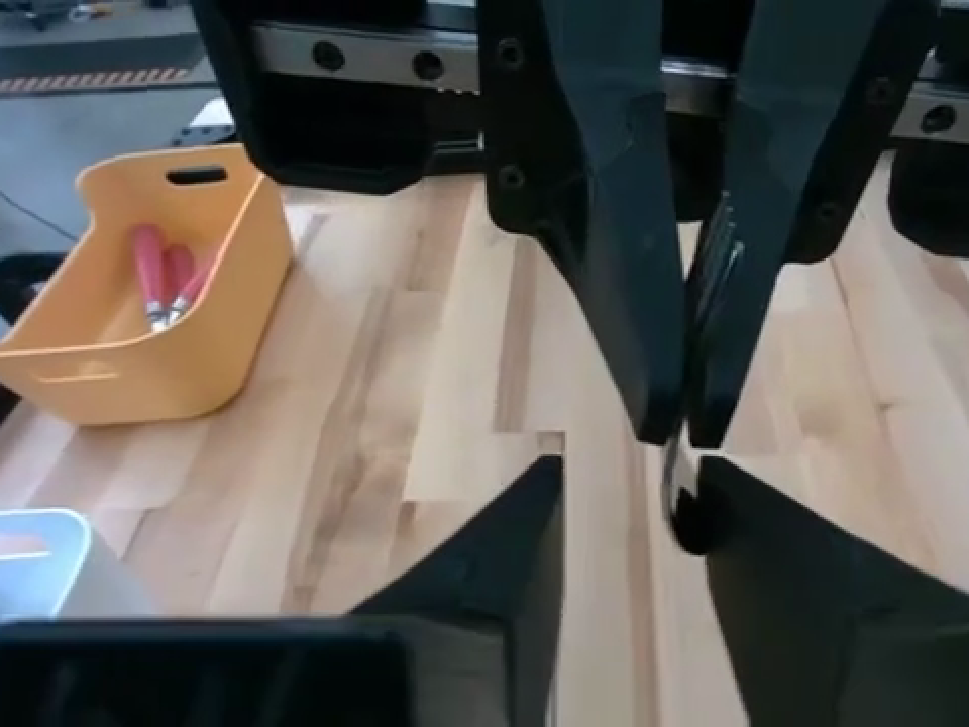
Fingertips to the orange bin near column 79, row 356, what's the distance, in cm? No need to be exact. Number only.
36
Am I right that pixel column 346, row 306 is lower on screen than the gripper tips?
no
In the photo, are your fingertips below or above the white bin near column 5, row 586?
above
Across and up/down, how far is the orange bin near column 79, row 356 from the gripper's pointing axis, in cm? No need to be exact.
27 left, then 5 down
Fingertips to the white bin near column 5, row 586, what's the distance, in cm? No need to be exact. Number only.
34
